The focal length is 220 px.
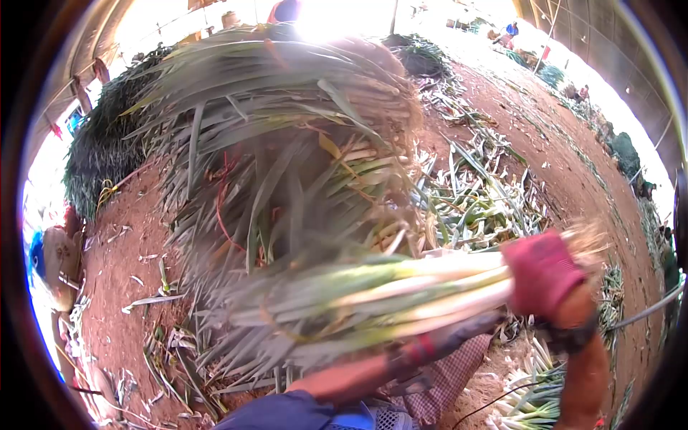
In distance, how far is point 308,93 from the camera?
1.554 feet

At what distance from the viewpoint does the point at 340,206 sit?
0.609 m

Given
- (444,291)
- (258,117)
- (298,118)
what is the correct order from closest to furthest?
(444,291)
(258,117)
(298,118)

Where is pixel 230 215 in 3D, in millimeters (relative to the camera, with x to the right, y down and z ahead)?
(-318, -7, 477)

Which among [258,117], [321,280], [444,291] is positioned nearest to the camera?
[444,291]

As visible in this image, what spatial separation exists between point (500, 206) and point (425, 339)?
99.2cm

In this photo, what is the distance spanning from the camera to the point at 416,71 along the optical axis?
183.8cm

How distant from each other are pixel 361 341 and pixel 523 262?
0.914ft

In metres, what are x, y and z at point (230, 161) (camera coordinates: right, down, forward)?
(-0.347, -0.152, 0.508)

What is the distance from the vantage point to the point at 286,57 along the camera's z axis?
1.324 ft

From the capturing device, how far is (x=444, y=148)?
1.326 metres

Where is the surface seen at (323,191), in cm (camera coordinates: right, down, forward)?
(-9.3, -7.1, 57.0)

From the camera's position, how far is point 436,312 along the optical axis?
0.293 m

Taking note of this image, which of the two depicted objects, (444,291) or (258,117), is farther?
(258,117)

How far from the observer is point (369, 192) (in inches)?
26.07

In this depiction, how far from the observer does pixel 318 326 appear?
379 mm

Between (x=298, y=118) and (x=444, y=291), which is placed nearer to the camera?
(x=444, y=291)

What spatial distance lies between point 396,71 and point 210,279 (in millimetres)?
973

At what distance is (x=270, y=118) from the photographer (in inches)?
20.68

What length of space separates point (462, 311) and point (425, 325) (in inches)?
2.50

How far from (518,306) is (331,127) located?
611mm

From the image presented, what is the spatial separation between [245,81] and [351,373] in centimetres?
63.0

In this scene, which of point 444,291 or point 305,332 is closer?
point 444,291
